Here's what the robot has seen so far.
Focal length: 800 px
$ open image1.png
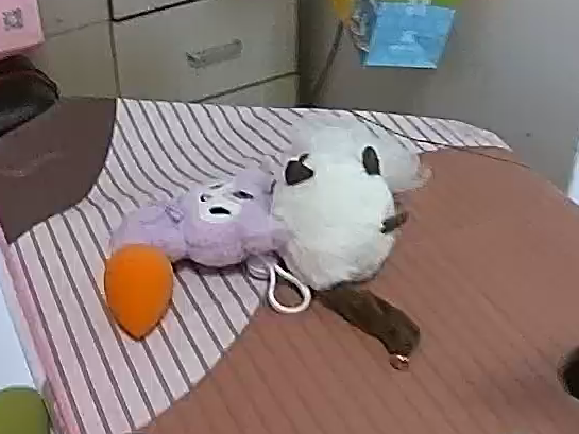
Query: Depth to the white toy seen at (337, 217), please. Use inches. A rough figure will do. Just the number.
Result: 18
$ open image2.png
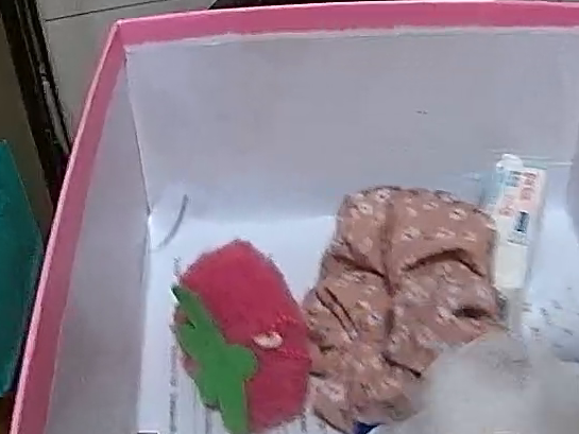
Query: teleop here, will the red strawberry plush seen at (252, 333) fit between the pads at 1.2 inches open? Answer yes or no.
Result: No.
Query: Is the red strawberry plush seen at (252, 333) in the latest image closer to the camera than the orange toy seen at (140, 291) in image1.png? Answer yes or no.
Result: Yes.
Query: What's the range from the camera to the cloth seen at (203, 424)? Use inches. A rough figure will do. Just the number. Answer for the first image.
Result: 16
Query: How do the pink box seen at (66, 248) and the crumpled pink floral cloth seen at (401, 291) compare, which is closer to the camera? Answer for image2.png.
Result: pink box
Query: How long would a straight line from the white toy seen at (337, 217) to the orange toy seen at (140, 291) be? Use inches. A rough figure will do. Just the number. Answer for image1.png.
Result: 5
